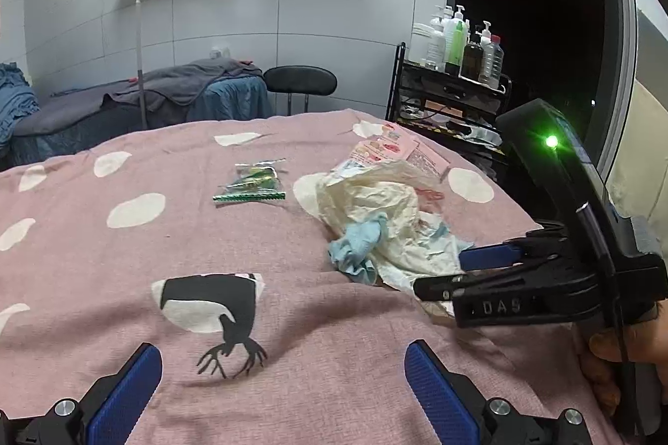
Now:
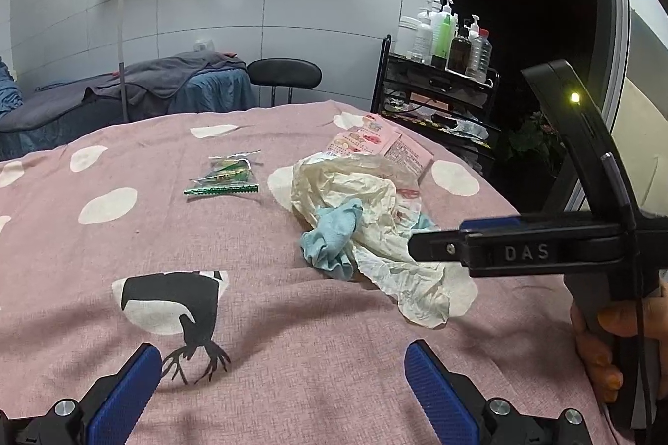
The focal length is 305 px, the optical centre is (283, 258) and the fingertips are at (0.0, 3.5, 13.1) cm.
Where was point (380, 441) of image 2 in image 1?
[406, 429]
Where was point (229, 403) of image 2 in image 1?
[266, 395]
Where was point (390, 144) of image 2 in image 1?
[409, 153]
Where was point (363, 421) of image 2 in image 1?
[391, 411]
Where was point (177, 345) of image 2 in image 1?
[216, 343]
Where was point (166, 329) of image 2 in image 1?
[206, 327]
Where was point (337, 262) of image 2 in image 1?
[361, 267]
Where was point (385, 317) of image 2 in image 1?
[407, 317]
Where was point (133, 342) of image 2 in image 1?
[169, 340]
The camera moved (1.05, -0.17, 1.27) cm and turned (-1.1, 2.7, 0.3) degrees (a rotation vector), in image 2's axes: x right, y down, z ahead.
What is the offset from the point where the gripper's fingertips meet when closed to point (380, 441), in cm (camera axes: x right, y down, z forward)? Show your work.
In image 1: (406, 429)
Lens distortion: large, but it has little effect on this depth
With the camera's turn undone = (406, 429) rotated by (1.1, -2.7, -0.3) degrees = (389, 418)
Disparity in y = 418 - 441 = -23 px
Pixels from centre = 418 - 258 = 160 px
Depth = (focal length * move down - pixels from centre * move ahead) / disparity = (305 * (-0.17) - 160 * 1.27) / (-23) = (-51.85 - 203.2) / (-23) = -255.05 / (-23) = 11.1 cm
Right of the camera ≈ 4.2 cm
Down from the camera ≈ 8.0 cm
From the fingertips = (right, down, depth) - fingertips = (4.2, 8.0, 11.1) - (0.0, 3.5, 13.1) = (4.2, 4.5, -2.0) cm
If I closed now, would that point be between the fingertips? no
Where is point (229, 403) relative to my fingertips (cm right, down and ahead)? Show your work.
In image 1: (266, 395)
Lens distortion: too large to triangulate
Depth ≈ 12.9 cm
Right of the camera ≈ -2.5 cm
Down from the camera ≈ 6.8 cm
From the fingertips = (right, down, depth) - fingertips = (-2.5, 6.8, 12.9) - (0.0, 3.5, 13.1) = (-2.5, 3.3, -0.2) cm
If I closed now, would that point be between the fingertips? no
